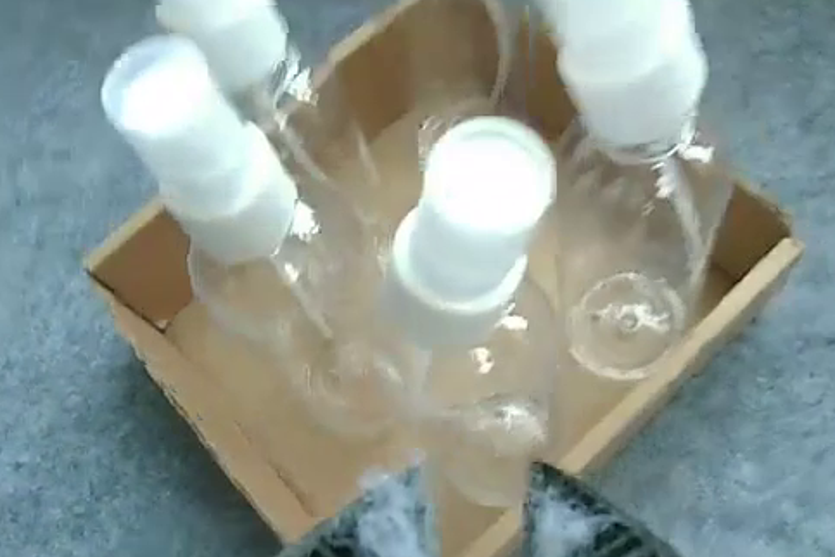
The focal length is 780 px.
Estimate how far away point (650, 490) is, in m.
0.230
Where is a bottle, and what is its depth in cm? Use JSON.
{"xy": [643, 196], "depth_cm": 16.7}
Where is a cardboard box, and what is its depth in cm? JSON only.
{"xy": [298, 476], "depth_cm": 24.7}
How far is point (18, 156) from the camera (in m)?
0.315
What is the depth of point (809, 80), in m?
0.265
